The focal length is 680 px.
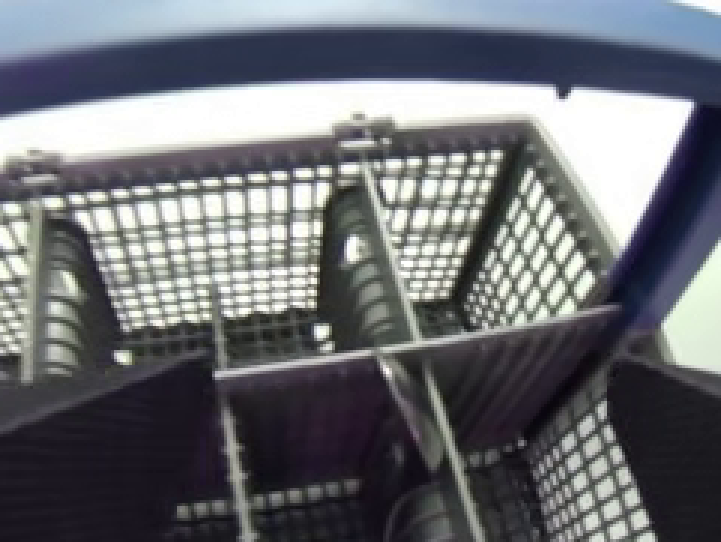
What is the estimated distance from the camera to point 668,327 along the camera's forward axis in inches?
12.28

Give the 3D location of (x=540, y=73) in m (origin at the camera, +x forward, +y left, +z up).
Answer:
(0.085, -0.024, 0.026)

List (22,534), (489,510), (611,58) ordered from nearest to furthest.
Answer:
(22,534)
(611,58)
(489,510)

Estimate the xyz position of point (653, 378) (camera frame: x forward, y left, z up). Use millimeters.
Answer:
(95, -44, -17)

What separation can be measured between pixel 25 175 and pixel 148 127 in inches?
6.70

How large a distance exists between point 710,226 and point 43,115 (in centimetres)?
34.7

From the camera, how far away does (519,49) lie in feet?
0.267

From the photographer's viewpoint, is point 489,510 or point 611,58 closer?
point 611,58

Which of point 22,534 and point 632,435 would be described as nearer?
point 22,534

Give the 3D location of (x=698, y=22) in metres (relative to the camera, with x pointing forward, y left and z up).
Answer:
(0.091, -0.052, 0.038)

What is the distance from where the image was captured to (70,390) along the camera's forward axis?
80 millimetres

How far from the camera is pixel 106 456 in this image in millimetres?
82

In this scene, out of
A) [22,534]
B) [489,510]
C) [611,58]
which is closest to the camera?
[22,534]

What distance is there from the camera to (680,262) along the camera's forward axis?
0.144m

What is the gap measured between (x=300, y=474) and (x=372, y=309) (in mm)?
76

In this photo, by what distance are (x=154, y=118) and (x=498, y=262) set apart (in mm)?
212

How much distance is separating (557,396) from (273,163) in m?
0.120

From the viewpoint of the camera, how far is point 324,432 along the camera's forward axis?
20.3 centimetres

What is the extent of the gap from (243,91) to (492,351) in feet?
0.836

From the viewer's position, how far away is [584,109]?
0.396m

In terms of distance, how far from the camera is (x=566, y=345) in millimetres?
182

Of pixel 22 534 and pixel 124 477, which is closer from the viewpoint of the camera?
pixel 22 534

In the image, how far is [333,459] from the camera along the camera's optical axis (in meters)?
0.224
